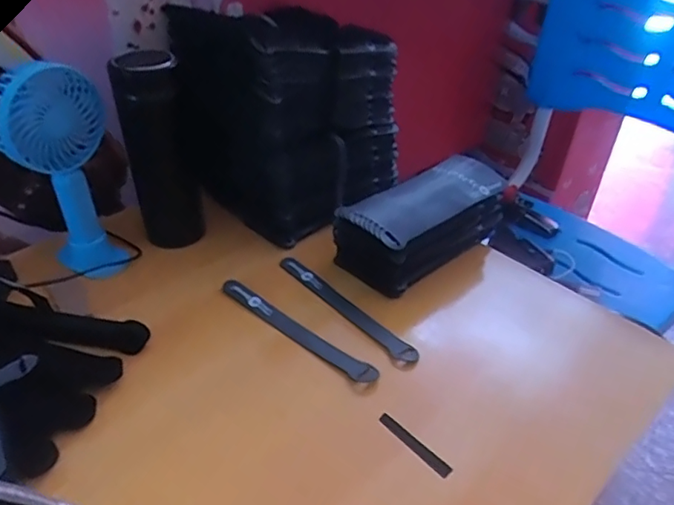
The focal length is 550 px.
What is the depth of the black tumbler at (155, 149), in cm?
61.8
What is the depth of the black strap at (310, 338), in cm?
53.6
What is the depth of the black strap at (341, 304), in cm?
56.4
